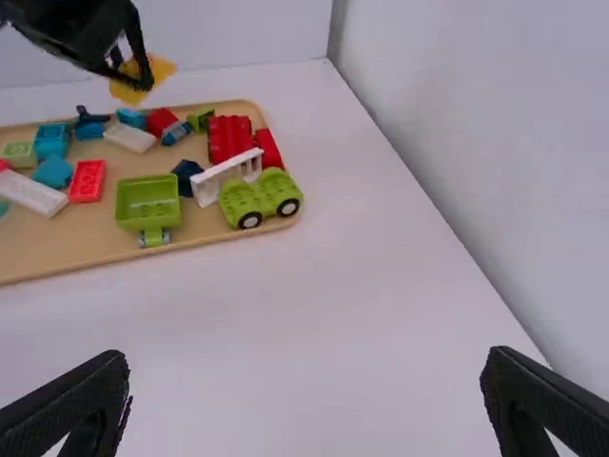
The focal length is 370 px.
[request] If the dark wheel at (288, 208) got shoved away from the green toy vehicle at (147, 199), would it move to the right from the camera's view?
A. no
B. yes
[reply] B
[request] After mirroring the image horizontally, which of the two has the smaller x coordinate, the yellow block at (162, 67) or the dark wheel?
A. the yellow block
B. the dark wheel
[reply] B
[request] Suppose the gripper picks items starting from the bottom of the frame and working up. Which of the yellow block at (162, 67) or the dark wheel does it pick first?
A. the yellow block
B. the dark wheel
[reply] B
